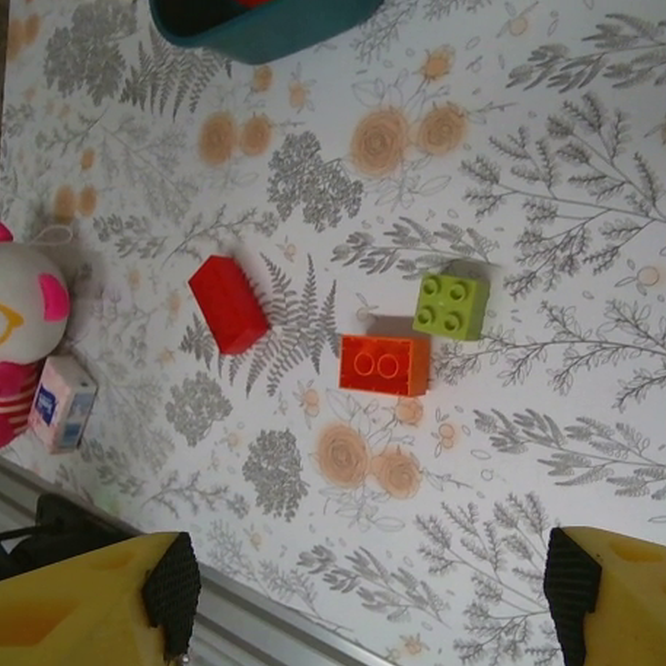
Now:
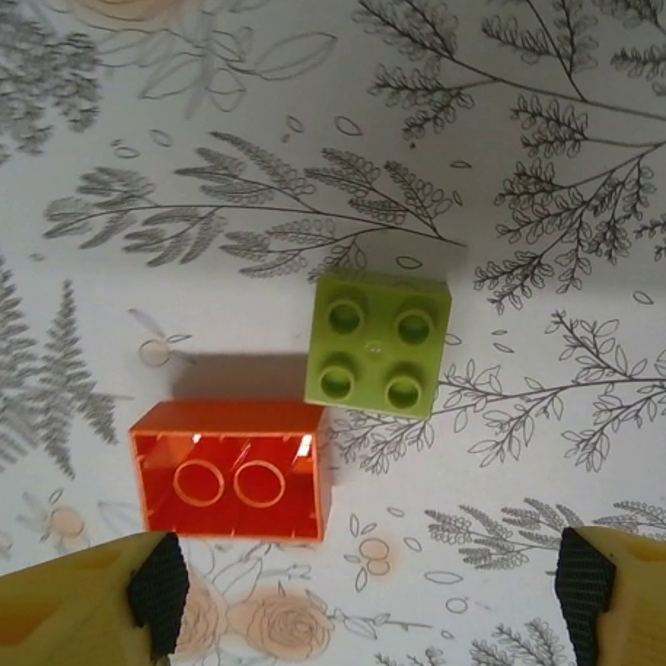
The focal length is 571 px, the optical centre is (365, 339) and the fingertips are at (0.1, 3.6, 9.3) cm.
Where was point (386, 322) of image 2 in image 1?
[446, 290]
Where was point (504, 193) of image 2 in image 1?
[518, 241]
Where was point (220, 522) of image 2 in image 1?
[369, 384]
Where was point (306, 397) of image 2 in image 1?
[413, 325]
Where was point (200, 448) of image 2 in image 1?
[366, 346]
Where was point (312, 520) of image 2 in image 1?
[406, 385]
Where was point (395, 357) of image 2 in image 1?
[450, 308]
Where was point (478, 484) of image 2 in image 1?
[501, 397]
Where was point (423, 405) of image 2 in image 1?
[461, 333]
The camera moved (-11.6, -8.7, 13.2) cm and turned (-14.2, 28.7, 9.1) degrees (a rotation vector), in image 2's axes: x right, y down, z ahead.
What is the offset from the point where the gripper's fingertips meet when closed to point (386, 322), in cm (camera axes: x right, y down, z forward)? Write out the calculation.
Same point in image 1: (446, 290)
Lens distortion: small
Corrected for the turn = (446, 290) rotated by (14.2, -28.7, -9.1) degrees = (123, 142)
Shift in x = 123 - 386 = -263 px
Pixels from centre = 123 - 365 = -242 px
Depth = (focal length * move right - pixels from centre * move ahead) / shift = (571 * (-11.6) - (-242) * 13.2) / (-263) = (-6623.6 - (-3194.4)) / (-263) = -3429.2 / (-263) = 13.0 cm
Right of the camera = (x - centre x) * depth / focal length = (386 - 365) * 13.0 / 571 = 0.5 cm
Down from the camera = (y - centre y) * depth / focal length = (322 - 339) * 13.0 / 571 = -0.4 cm
Offset = (right, down, depth) - fingertips = (0.5, -0.4, 13.0) - (0.1, 3.6, 9.3) = (0.4, -4.0, 3.7) cm
Between the fingers? no
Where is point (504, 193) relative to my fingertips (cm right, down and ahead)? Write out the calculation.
Same point in image 1: (518, 241)
Lens distortion: small
Corrected for the turn = (518, 241) rotated by (14.2, -28.7, -9.1) degrees = (194, 82)
Shift in x = 194 - 504 = -310 px
Pixels from centre = 194 - 365 = -171 px
Depth = (focal length * move right - pixels from centre * move ahead) / shift = (571 * (-11.6) - (-171) * 13.2) / (-310) = (-6623.6 - (-2257.2)) / (-310) = -4366.4 / (-310) = 14.1 cm
Right of the camera = (x - centre x) * depth / focal length = (504 - 365) * 14.1 / 571 = 3.4 cm
Down from the camera = (y - centre y) * depth / focal length = (193 - 339) * 14.1 / 571 = -3.6 cm
Offset = (right, down, depth) - fingertips = (3.4, -3.6, 14.1) - (0.1, 3.6, 9.3) = (3.3, -7.2, 4.8) cm
Between the fingers? no
